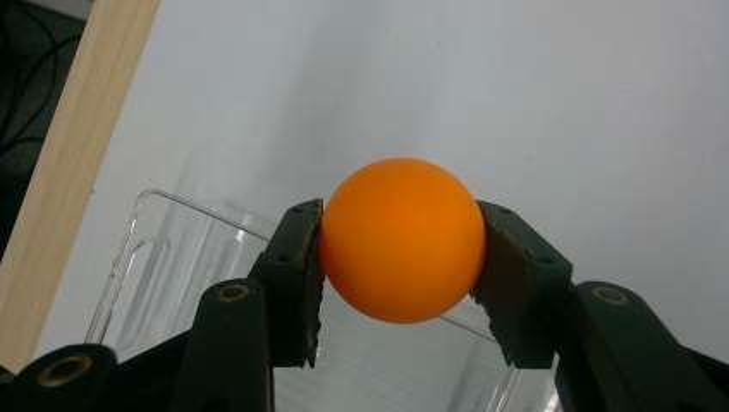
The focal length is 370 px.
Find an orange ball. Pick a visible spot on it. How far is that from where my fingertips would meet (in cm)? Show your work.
Where the fingertips would meet: pixel (396, 230), depth ≈ 11.4 cm
Orange ball: pixel (403, 232), depth ≈ 7.2 cm
Ahead = object depth − fingertip depth = 7.2 − 11.4 = -4.2 cm
Right of the fingertips ≈ -0.2 cm
Down from the fingertips ≈ -0.2 cm
Total distance = √(ahead² + right² + down²) = √((-4.2)² + (-0.2)² + (-0.2)²) = 4.2 cm
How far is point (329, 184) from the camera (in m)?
0.288
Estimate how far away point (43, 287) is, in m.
0.367
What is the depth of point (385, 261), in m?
0.073
